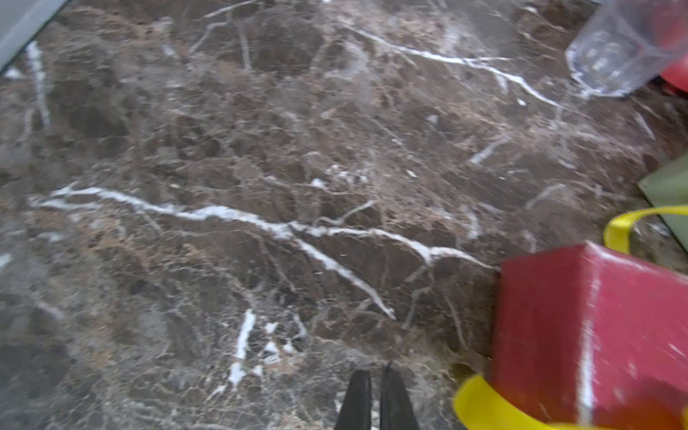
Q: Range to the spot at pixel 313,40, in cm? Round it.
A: 26 cm
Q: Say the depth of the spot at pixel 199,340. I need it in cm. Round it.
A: 19 cm
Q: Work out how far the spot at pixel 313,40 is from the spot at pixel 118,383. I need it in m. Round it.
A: 0.26 m
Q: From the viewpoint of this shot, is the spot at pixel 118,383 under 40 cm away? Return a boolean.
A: true
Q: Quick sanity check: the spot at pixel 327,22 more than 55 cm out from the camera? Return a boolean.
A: false
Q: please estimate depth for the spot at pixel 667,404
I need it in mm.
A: 115 mm
